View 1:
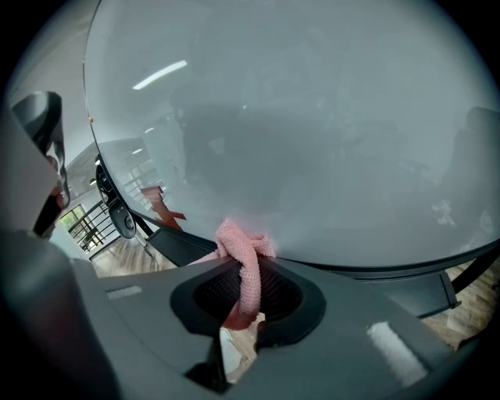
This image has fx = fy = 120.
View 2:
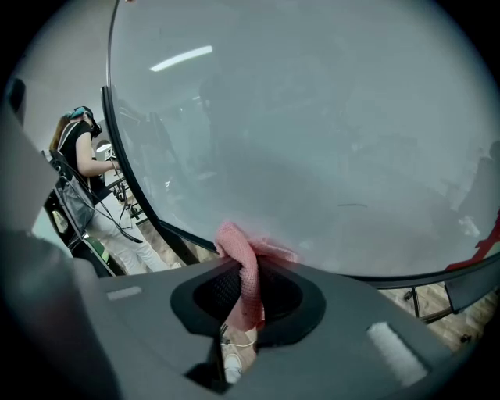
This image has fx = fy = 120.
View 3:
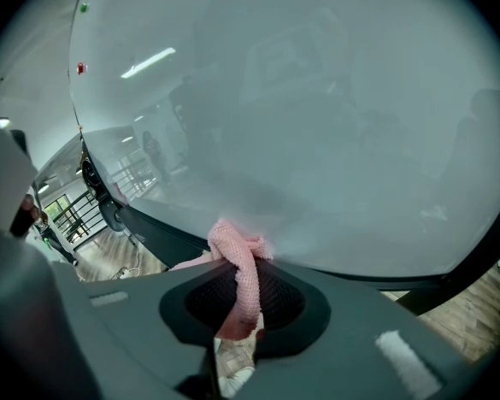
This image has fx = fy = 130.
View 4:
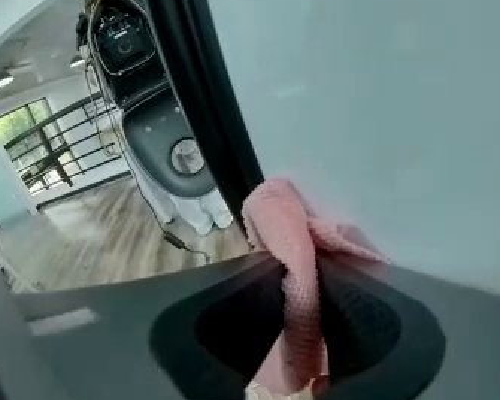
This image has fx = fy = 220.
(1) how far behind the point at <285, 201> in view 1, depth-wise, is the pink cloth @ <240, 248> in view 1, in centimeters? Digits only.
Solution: 2.5
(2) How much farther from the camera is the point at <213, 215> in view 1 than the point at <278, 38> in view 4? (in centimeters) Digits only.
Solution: 5.8
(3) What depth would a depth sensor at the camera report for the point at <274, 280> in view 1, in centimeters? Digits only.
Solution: 7.7
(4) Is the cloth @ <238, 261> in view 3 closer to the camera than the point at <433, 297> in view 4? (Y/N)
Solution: N
